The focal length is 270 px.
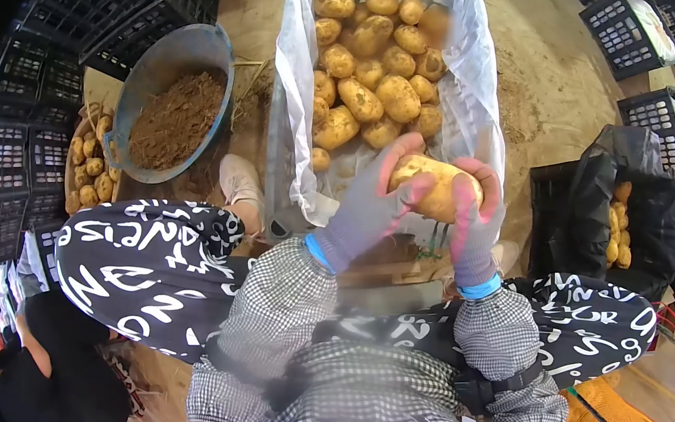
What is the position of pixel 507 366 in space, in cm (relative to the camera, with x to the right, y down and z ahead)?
(19.7, 18.6, 23.8)

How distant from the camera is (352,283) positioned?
25.86 inches

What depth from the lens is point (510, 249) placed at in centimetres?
58.8

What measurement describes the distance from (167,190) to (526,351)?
0.90m

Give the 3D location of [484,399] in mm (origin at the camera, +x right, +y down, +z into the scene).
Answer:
(182, 245, 252)

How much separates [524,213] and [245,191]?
720 mm

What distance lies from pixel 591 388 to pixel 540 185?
0.56m

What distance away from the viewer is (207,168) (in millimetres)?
678

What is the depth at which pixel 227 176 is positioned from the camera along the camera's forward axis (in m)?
0.63

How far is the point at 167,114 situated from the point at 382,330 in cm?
71.9

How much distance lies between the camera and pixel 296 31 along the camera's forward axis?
1.205ft

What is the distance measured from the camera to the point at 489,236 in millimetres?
275

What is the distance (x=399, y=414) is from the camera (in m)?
0.23

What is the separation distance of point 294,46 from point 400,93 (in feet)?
0.76

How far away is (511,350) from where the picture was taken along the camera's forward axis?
0.778 ft

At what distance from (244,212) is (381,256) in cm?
32.4

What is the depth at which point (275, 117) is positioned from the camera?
1.207 ft

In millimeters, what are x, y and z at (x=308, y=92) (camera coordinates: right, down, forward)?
(-54, -200, 431)
